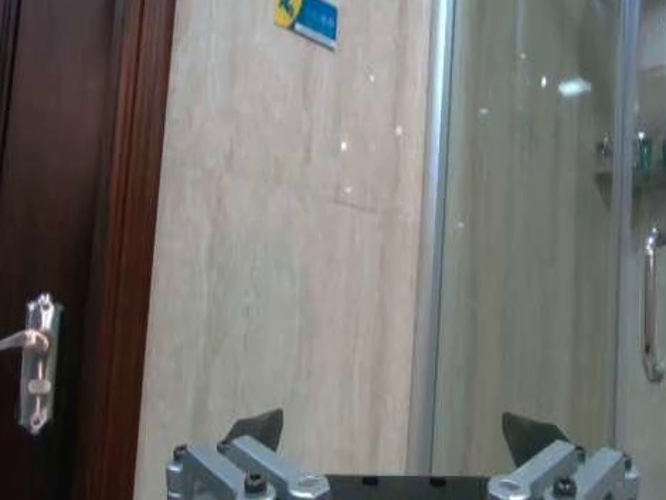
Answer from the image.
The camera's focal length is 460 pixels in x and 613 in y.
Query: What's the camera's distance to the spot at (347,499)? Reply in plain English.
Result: It's roughly 5.2 inches from the lens.
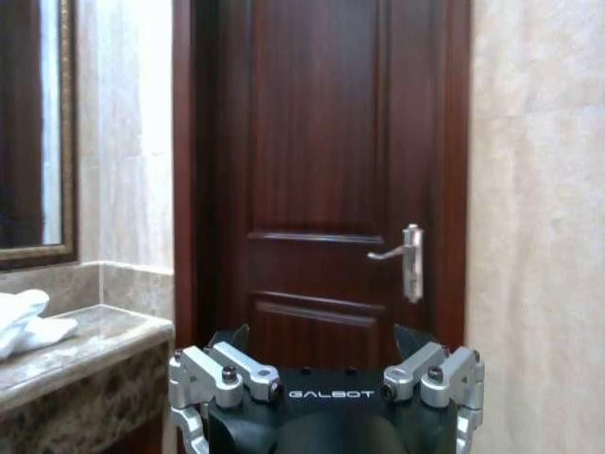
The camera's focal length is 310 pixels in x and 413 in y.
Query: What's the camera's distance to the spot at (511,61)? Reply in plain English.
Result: It's roughly 23.7 inches from the lens.
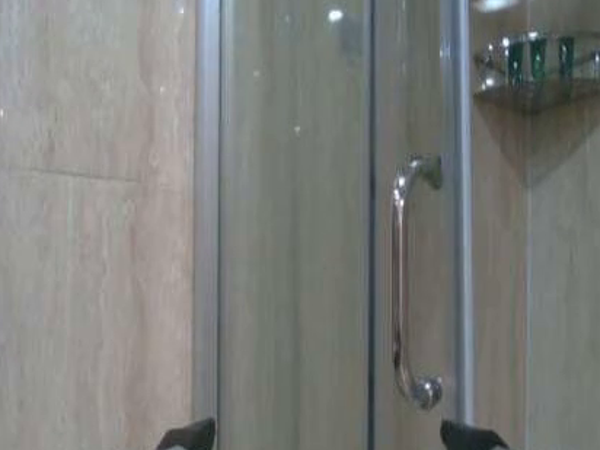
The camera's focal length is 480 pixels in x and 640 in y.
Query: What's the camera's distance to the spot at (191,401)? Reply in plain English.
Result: It's roughly 28.2 inches from the lens.
